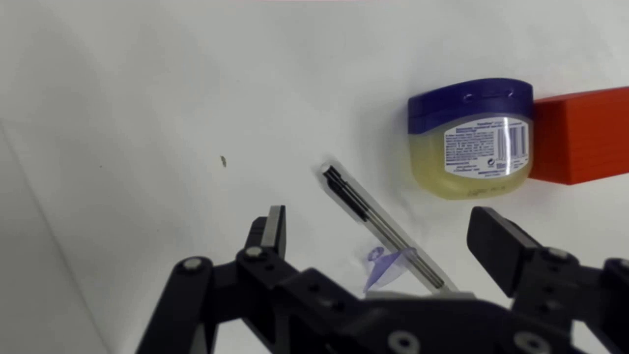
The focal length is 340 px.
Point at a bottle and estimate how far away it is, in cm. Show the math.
Location: (470, 117)
Opposite edges: (470, 81), (470, 198)
Apparent size = 198 - 81 = 117 px
Physical size ≈ 6.7 cm
Depth = focal length · physical size / apparent size = 340 · 6.7 / 117 = 19.5 cm
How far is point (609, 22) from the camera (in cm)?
23.2
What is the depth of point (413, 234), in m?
0.24
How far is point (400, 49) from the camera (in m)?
0.22
